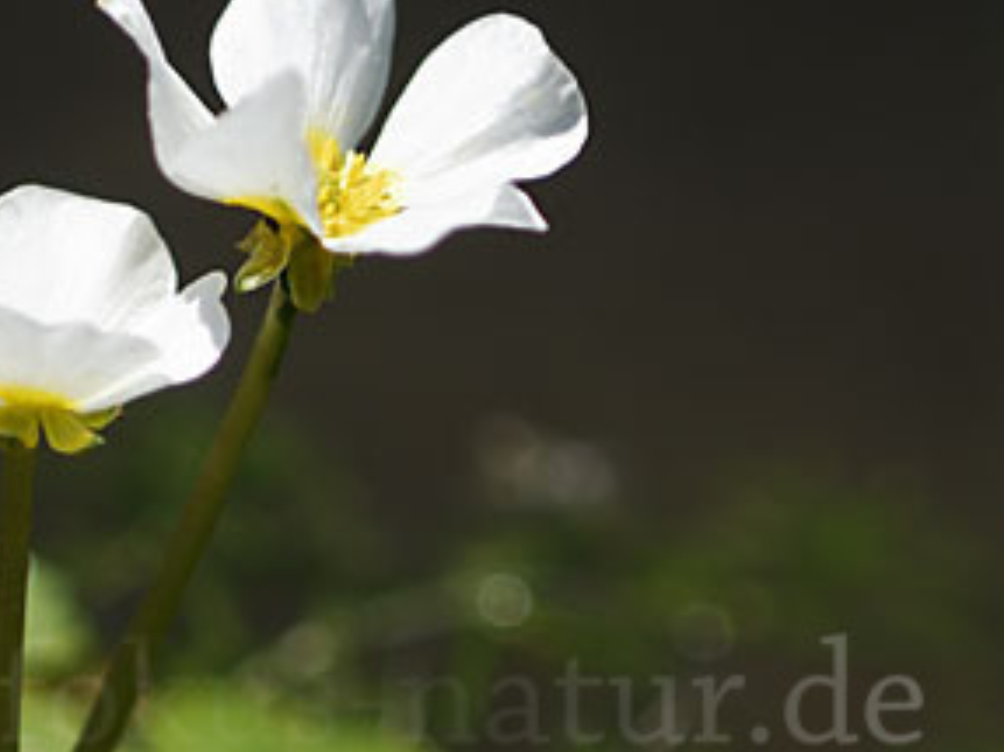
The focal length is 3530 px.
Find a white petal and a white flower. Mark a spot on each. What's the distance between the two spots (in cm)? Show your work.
White petal: pixel (229, 138), depth ≈ 14.1 cm
White flower: pixel (337, 96), depth ≈ 15.3 cm
Difference in the image plane ≈ 0.5 cm
Depth difference = 15.3 - 14.1 = 1.2 cm
Distance = √(difference in the image plane² + depth difference²) = √(0.5² + 1.2²) = 1.3 cm
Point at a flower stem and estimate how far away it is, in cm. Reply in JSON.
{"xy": [113, 690], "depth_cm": 15.6}
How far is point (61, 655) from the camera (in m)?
0.212
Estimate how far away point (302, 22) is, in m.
0.152
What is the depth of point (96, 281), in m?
0.149
